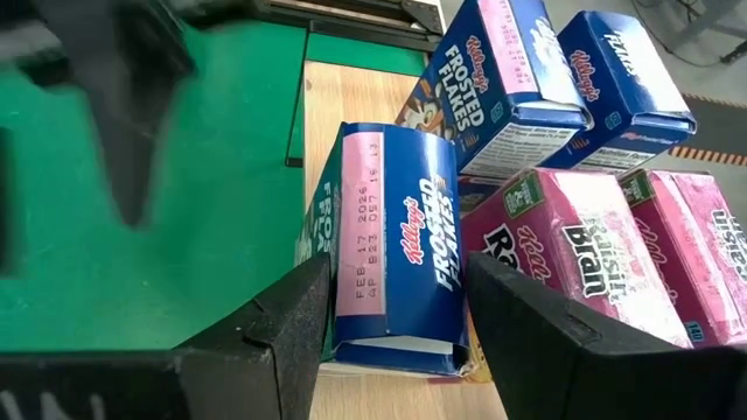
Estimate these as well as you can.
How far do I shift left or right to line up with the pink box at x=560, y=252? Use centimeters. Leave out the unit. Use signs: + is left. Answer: -5.2
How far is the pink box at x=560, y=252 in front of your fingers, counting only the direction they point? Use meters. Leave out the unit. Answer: 0.016
